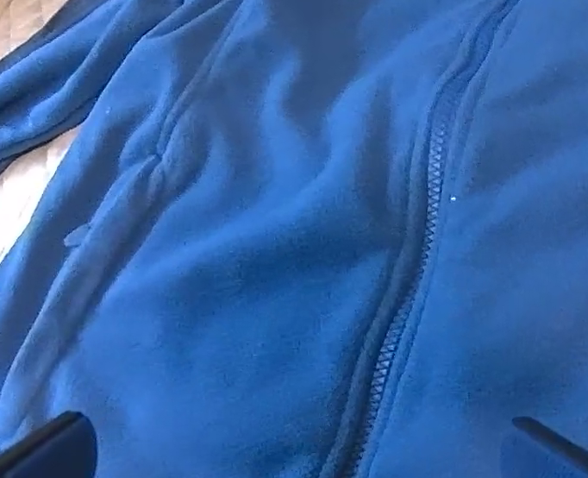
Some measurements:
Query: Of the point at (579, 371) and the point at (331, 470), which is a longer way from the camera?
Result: The point at (331, 470).
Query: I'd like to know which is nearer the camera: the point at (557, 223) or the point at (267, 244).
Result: The point at (557, 223).
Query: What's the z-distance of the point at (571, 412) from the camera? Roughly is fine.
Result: 196 millimeters.
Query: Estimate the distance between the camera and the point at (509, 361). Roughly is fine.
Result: 215 millimeters.
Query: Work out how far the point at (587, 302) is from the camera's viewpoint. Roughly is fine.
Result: 211 millimeters.
